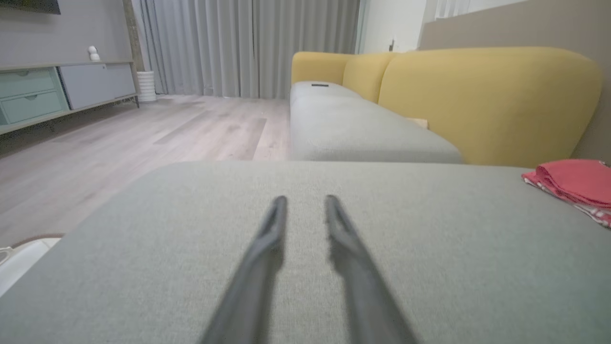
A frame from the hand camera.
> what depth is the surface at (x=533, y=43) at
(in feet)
approx. 2.9 feet
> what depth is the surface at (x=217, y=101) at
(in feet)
approx. 10.8 feet
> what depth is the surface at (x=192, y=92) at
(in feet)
approx. 12.0 feet
